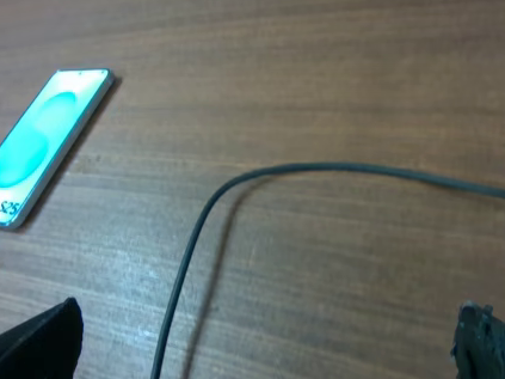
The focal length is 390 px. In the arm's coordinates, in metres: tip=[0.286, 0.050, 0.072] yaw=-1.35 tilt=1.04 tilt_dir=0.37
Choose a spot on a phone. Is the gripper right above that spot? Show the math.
Phone: pixel (1, 195)
Going straight down, the gripper lands at: (319, 373)
Error right in the image ~ -0.214 m
Error up in the image ~ 0.117 m
Image right, in the arm's axes = (cos(yaw), sin(yaw)) = (cos(-1.35), sin(-1.35)) = (0.219, -0.976)
Image up, in the arm's axes = (-sin(yaw), cos(yaw)) = (0.976, 0.219)
Move = error right * image right + error up * image up = -0.214 * (0.219, -0.976) + 0.117 * (0.976, 0.219) = (0.067, 0.234) m
Goal = tip + move = (0.286, 0.050) + (0.067, 0.234) = (0.353, 0.284) m
Distance to move = sqrt(0.067**2 + 0.234**2) = 0.243 m
Lined up (within 0.02 m)? 0.243 >= 0.02, so no
